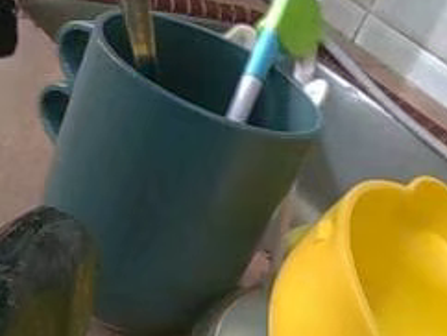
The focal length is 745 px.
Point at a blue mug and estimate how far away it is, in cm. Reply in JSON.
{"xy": [174, 192], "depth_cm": 23.5}
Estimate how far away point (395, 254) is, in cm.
27.2
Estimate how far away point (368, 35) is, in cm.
78.6
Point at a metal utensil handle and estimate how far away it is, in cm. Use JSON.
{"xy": [141, 26], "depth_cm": 24.3}
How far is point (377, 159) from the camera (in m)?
0.684
